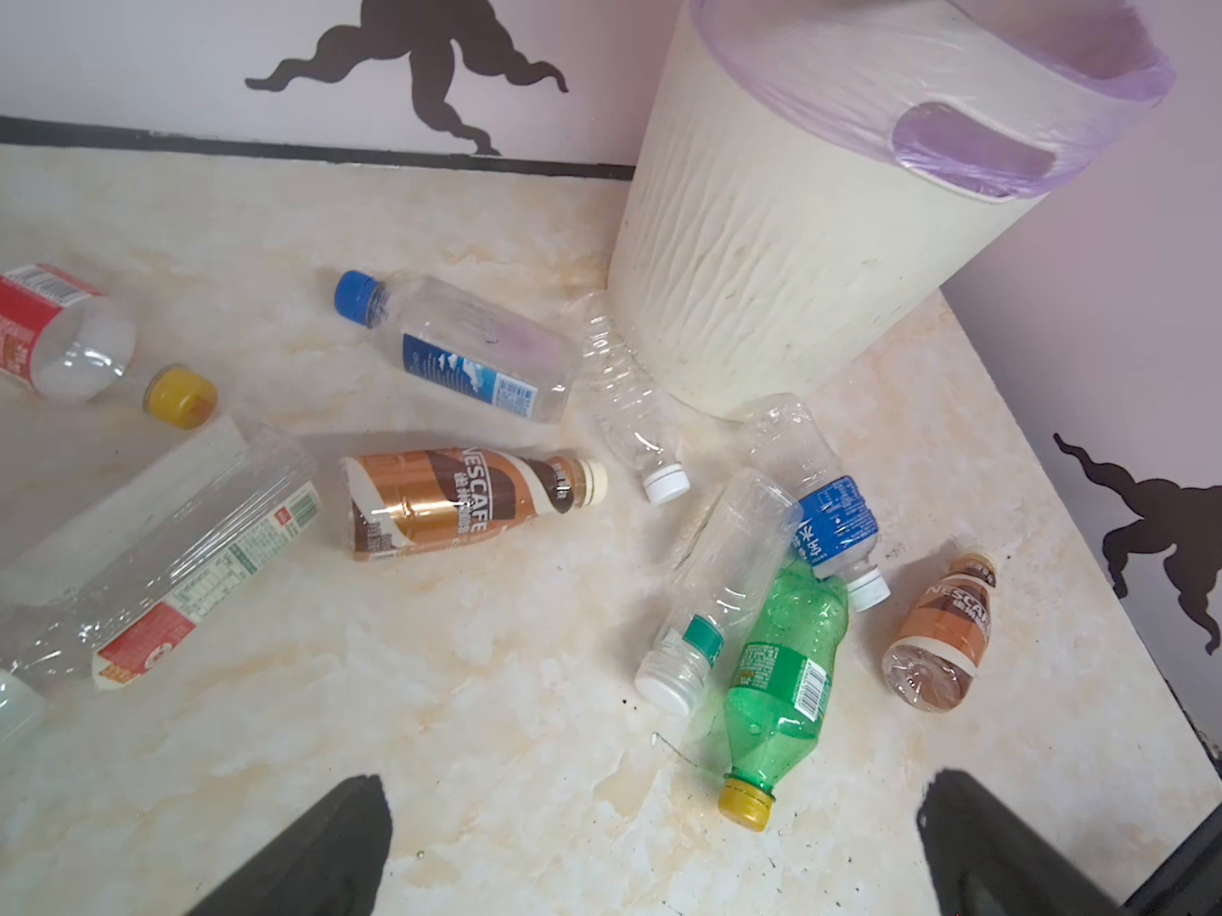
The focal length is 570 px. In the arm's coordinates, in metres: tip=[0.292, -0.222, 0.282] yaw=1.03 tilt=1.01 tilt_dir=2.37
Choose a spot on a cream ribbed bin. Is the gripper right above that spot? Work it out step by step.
Cream ribbed bin: at (787, 255)
Where the gripper would land: (484, 820)
Offset right in the image ≈ 0.124 m
Offset up in the image ≈ 0.276 m
Image right, in the arm's axes = (cos(yaw), sin(yaw)) = (cos(1.03), sin(1.03)) = (0.515, 0.857)
Image up, in the arm's axes = (-sin(yaw), cos(yaw)) = (-0.857, 0.515)
Move = offset right × image right + offset up × image up = 0.124 × (0.515, 0.857) + 0.276 × (-0.857, 0.515) = (-0.173, 0.248) m
Goal = tip + move = (0.292, -0.222) + (-0.173, 0.248) = (0.119, 0.026) m
Length of the move = √((-0.173)² + 0.248²) = 0.302 m
Lined up (within 0.02 m)? 0.302 ≥ 0.02, so no
